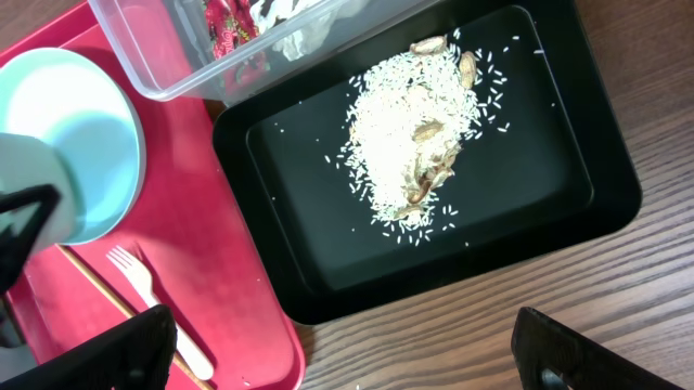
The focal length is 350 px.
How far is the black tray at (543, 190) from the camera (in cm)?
24.8
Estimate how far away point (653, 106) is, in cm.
25.1
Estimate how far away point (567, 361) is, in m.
0.072
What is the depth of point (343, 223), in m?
0.305
